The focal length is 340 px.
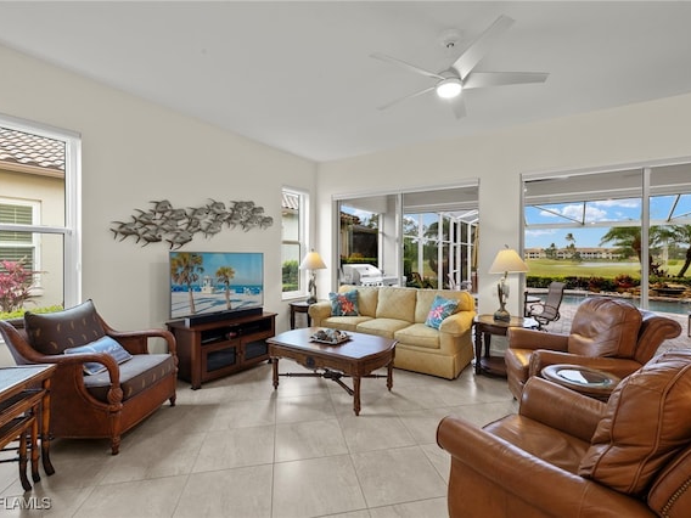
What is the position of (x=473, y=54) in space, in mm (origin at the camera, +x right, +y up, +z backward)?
(837, 1334, -2156)

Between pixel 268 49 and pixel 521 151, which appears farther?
pixel 521 151

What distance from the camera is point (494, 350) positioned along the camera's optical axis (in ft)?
13.7

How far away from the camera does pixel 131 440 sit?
2.45 metres

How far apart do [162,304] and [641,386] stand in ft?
13.0

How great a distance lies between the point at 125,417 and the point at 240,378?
52.9 inches

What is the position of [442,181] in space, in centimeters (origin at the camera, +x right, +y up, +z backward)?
(133, 106, -455)

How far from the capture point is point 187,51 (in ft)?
8.66

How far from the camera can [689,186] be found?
328 cm

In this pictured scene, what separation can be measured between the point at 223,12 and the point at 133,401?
107 inches

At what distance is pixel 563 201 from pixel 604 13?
2.24 metres

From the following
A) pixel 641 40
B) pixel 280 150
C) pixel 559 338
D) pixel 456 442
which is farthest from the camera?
pixel 280 150

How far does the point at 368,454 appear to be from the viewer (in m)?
2.25

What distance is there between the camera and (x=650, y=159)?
131 inches

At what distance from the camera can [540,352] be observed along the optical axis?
2.52 m

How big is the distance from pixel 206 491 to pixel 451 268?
13.7ft

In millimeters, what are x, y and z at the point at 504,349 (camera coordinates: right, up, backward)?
(1993, -1135, -4138)

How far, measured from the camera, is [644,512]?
94cm

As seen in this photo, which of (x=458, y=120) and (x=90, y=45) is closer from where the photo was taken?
(x=90, y=45)

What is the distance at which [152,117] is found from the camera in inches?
142

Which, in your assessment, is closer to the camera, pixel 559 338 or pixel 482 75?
pixel 482 75

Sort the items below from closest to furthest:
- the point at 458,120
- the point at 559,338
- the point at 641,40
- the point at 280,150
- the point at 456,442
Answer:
the point at 456,442 < the point at 641,40 < the point at 559,338 < the point at 458,120 < the point at 280,150

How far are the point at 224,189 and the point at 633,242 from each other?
478 centimetres
